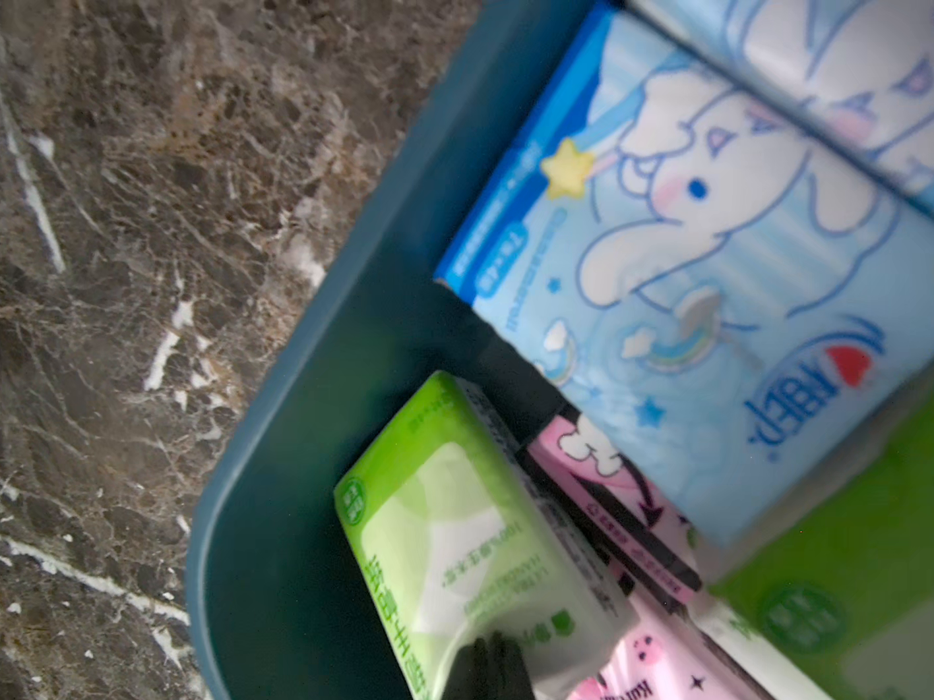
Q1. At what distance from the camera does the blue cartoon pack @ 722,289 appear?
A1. 7.4 centimeters

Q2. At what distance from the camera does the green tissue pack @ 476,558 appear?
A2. 9.8 centimeters

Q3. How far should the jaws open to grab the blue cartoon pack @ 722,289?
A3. 7.2 centimeters

